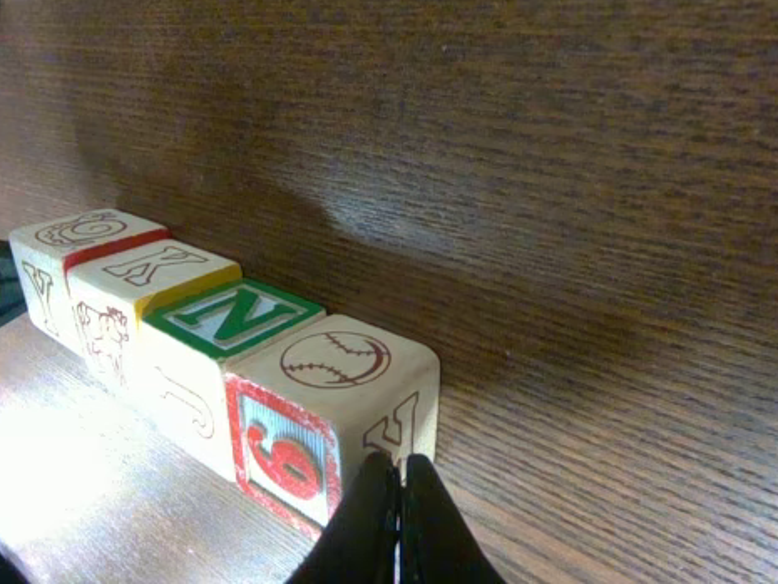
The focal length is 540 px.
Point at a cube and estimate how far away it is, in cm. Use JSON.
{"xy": [59, 243], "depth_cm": 13.9}
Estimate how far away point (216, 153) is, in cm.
13.1
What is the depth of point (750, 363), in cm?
7.5
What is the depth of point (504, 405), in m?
0.102
